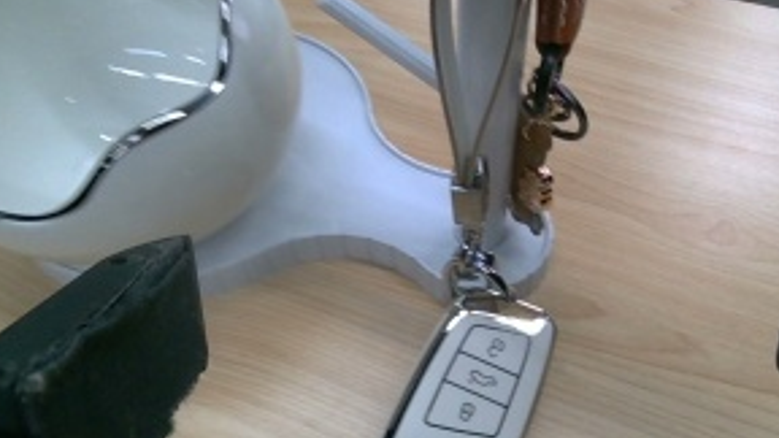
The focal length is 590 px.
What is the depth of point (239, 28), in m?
0.18
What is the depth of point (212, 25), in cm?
23.7
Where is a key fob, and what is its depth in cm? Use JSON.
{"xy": [461, 417], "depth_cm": 17.8}
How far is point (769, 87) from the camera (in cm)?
30.7
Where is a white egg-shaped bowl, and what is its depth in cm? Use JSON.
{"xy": [87, 77], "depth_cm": 24.5}
